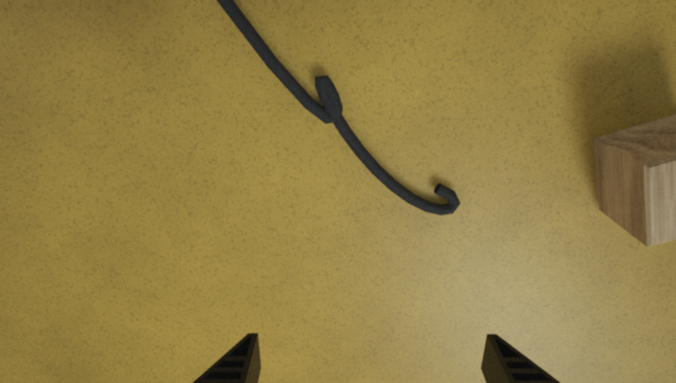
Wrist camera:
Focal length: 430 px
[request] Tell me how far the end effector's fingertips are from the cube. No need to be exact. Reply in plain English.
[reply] Distance from the claw tips to the cube is estimated at 13 cm.
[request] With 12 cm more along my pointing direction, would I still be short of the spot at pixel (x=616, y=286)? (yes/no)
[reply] no
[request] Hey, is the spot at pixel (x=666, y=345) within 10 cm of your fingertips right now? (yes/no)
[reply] no
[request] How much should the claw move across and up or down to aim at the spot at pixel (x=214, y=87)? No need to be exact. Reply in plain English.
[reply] Aiming the tool tip at the spot at pixel (x=214, y=87) without moving forward requires 6 cm left and 6 cm up.
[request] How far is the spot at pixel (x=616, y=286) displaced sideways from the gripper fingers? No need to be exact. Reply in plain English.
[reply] For the fingers to line up with the spot at pixel (x=616, y=286), the hand should shift 14 cm right.
